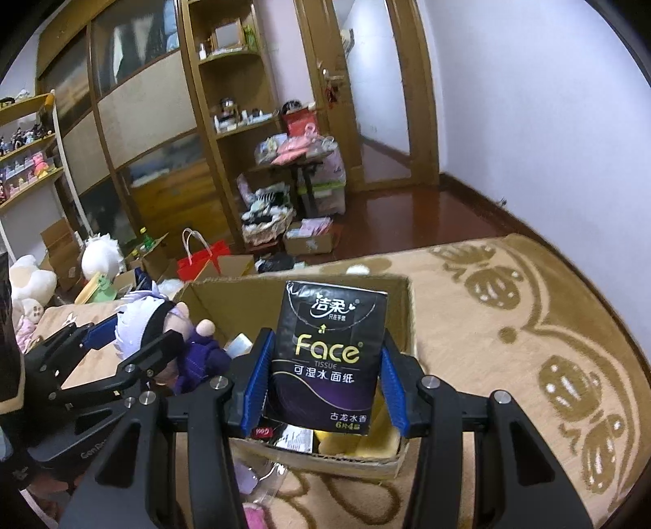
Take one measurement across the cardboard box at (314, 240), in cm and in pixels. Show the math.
True span: about 24.5 cm
Endpoints: (284, 246), (333, 238)
Apparent span = sqrt((333 - 284)^2 + (246 - 238)^2) = 50 px
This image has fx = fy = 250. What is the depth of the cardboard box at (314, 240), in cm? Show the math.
Depth = focal length * true span / apparent span = 250 * 24.5 / 50 = 122.5 cm
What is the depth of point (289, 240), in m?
1.23
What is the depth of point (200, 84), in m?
0.85
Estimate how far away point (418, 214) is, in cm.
150.5
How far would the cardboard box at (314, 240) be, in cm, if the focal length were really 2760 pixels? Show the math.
Depth = focal length * true span / apparent span = 2760 * 24.5 / 50 = 1352.4 cm
